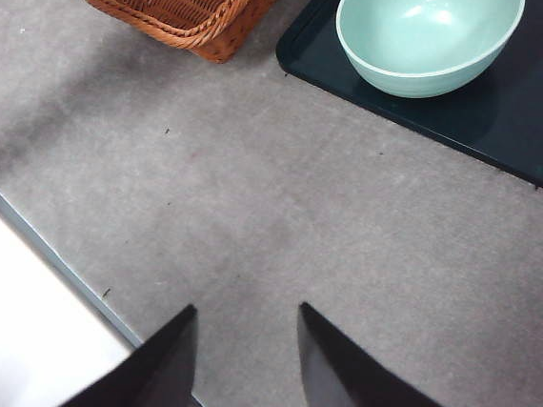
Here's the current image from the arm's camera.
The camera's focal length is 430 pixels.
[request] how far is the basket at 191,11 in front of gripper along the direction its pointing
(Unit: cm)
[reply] 39.0 centimetres more.
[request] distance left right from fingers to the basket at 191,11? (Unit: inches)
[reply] Should be 2.2 inches to the left.
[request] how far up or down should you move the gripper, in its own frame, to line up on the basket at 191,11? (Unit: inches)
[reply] Go 4.2 inches up.
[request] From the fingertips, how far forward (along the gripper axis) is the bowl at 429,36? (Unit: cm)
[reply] I'd say 26.9 centimetres.
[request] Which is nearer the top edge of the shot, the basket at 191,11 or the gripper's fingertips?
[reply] The basket at 191,11 is closer to the top edge than the gripper's fingertips.
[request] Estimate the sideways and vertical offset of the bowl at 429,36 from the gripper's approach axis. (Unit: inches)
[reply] Shift 5.8 inches to the right and 3.2 inches up.
